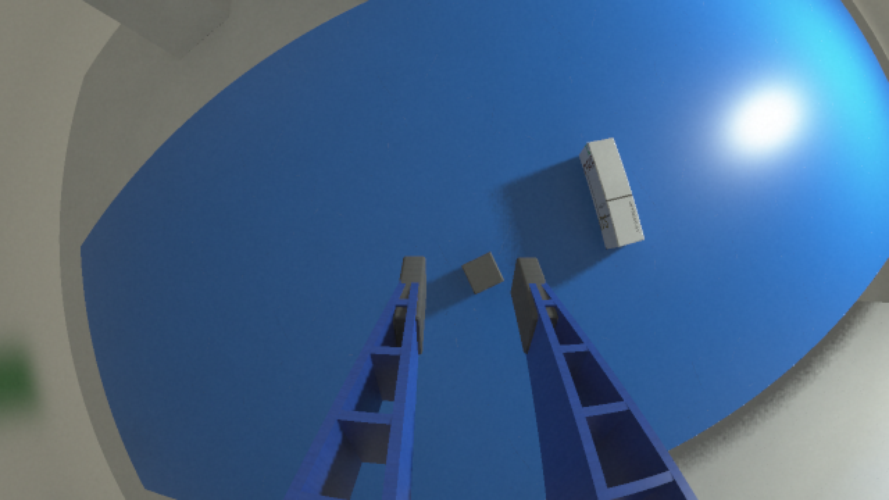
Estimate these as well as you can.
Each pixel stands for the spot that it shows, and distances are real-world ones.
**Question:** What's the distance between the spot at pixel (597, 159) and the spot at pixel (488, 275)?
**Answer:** 0.116m.

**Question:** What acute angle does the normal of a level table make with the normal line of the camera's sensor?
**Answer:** 10 degrees.

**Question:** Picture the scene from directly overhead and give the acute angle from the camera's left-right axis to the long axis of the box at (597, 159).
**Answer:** 77 degrees.

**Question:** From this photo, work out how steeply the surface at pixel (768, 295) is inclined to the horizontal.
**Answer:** 0 degrees.

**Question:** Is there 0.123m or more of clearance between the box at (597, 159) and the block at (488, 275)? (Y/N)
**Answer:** N.

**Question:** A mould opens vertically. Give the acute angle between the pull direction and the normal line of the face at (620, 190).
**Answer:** 0 degrees.

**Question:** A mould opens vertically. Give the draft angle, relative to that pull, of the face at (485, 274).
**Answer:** 90 degrees.

